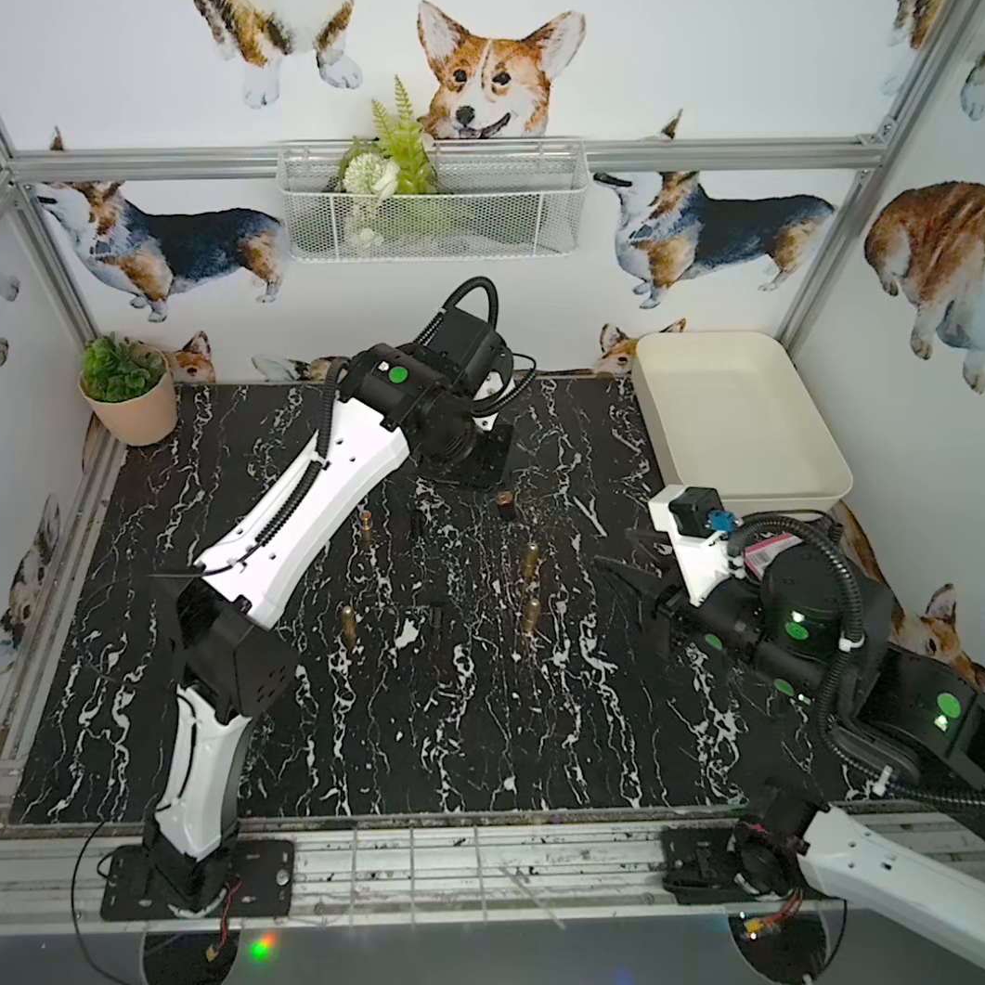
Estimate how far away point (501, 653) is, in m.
0.92
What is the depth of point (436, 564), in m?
1.00
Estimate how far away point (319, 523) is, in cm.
52.2
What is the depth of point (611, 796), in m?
0.81
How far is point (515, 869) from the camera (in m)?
0.77
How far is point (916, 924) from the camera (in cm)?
57.1
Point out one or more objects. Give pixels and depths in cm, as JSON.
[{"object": "potted green plant", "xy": [128, 382], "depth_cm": 105.5}, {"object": "aluminium front rail", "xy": [13, 886], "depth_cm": 76.4}, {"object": "artificial fern with flower", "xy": [393, 162], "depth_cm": 83.2}]
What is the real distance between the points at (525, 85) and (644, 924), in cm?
98.8
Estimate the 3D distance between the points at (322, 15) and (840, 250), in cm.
81.6
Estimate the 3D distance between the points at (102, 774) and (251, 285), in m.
0.72
